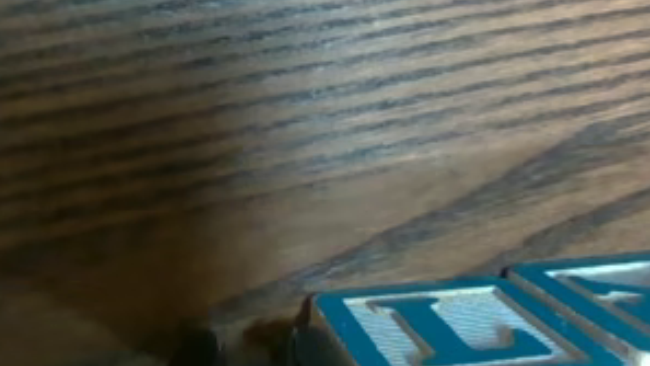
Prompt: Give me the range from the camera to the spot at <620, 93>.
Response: ~11.0 centimetres

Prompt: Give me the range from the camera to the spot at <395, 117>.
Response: ~10.0 centimetres

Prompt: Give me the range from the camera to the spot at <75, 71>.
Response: ~8.7 centimetres

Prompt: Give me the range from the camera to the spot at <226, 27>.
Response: ~9.1 centimetres

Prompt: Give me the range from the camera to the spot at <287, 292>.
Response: ~10.2 centimetres

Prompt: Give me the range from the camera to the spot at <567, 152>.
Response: ~10.9 centimetres

